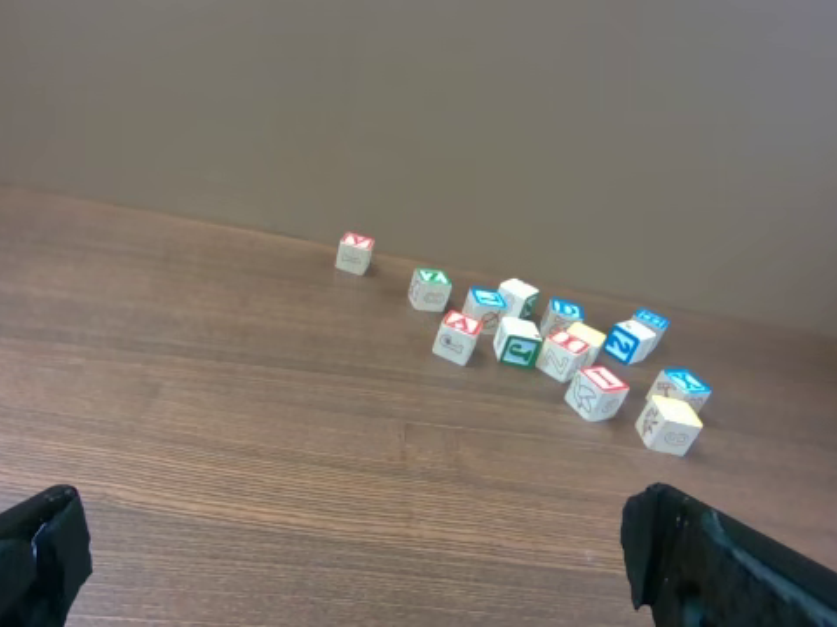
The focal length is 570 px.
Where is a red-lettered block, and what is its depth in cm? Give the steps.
Position in the image: (459, 330)
Edge pixels: (447, 359), (466, 316)
Size in pixels = sqrt((466 - 447)^2 + (359 - 316)^2) = 47 px
True size: about 3.9 cm
Depth = focal length * true size / size in pixels = 570 * 3.9 / 47 = 47.3 cm
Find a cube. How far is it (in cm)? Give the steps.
Position in the image: (598, 391)
Edge pixels: (574, 376), (616, 410)
Size in pixels = sqrt((616 - 574)^2 + (410 - 376)^2) = 54 px
True size: about 4.0 cm
Depth = focal length * true size / size in pixels = 570 * 4.0 / 54 = 42.2 cm
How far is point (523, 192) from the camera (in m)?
0.60
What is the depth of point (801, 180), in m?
0.59
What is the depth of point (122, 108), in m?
0.56
